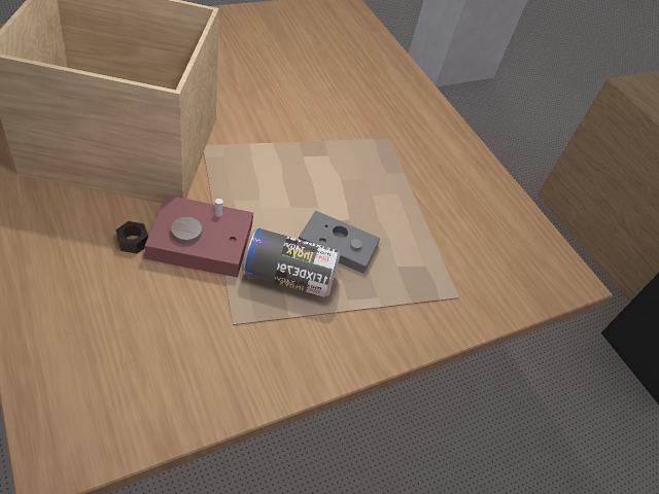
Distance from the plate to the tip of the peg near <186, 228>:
1 cm
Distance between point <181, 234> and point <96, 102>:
20 cm
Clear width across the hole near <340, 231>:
2 cm
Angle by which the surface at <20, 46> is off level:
90 deg
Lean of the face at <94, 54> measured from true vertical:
0 deg
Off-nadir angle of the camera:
40 deg
